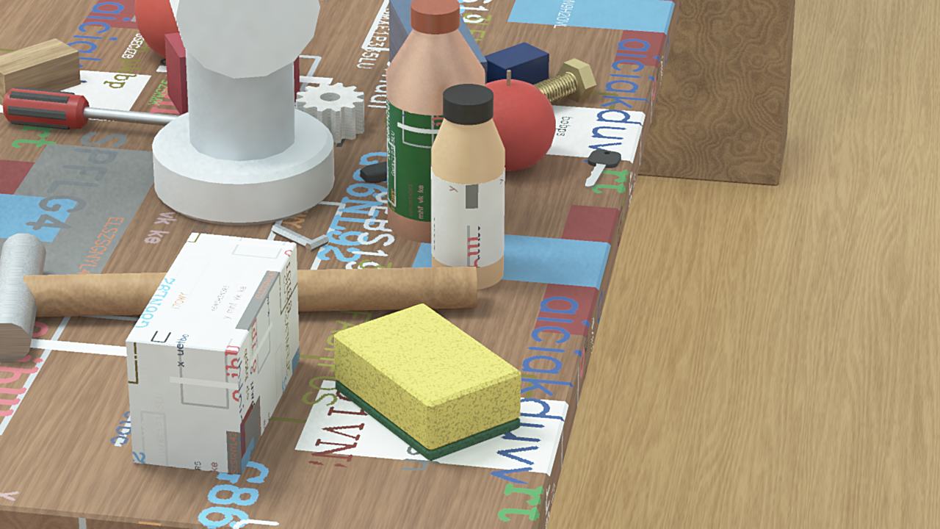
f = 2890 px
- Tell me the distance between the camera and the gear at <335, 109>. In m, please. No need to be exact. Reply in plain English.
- The depth at the gear at <335, 109> is 1.9 meters.
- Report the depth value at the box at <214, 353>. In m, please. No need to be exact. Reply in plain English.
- The estimated depth of the box at <214, 353> from the camera is 1.5 meters.
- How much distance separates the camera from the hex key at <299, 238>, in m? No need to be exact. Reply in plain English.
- The distance between the lens and the hex key at <299, 238> is 1.8 meters.
